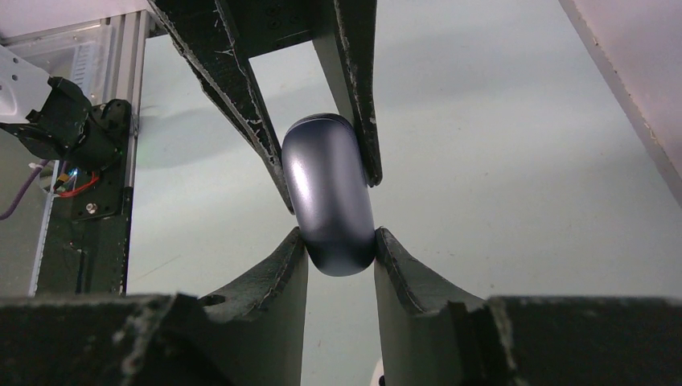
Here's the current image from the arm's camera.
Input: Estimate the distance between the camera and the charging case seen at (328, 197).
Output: The depth is 0.117 metres.
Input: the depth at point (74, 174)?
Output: Maybe 0.509 metres.
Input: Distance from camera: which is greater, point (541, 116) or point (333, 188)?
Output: Point (541, 116) sits farther back.
